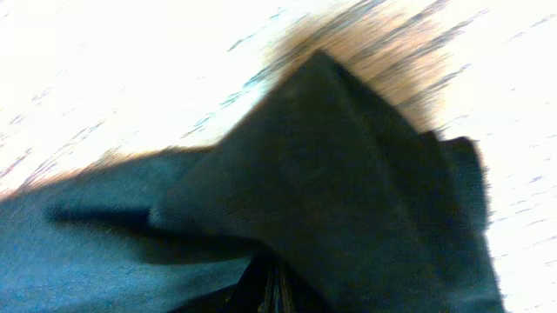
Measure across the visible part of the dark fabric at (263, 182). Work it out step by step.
Actual size ≈ 13.9 cm
Endpoints: (61, 182), (481, 182)
Size in the image = 481 - 61 = 420 px
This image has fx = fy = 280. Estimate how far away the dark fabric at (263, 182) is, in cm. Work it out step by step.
Distance from the camera = focal length × actual size / size in the image = 280 × 13.9 / 420 = 9.3 cm
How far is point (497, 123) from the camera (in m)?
0.08
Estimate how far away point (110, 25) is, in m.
0.08
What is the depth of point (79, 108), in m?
0.09
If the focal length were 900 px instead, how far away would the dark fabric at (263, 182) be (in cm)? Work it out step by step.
Distance from the camera = focal length × actual size / size in the image = 900 × 13.9 / 420 = 29.8 cm
